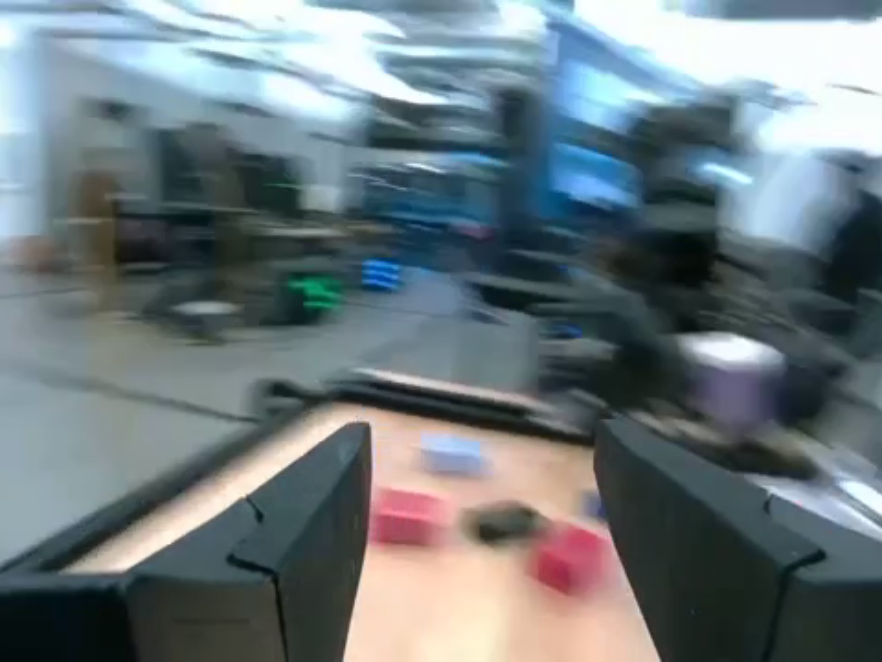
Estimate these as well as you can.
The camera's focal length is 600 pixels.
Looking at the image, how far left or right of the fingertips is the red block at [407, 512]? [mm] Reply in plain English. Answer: The TCP must translate sideways to align with the red block at [407, 512], by 27 millimetres to the left.
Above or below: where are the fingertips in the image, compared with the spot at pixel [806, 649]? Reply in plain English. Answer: In the image, the fingertips are above the spot at pixel [806, 649].
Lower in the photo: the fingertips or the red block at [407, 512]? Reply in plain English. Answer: In the photo, the red block at [407, 512] appears lower than the fingertips.
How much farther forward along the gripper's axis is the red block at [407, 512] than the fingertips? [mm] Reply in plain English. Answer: Along the gripper's pointing direction, the red block at [407, 512] lies ahead of the fingertips by 322 millimetres.
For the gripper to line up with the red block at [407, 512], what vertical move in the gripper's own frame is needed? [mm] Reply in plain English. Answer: In the gripper's frame, the red block at [407, 512] sits relative to its pointing line, up or down, at 252 millimetres down.
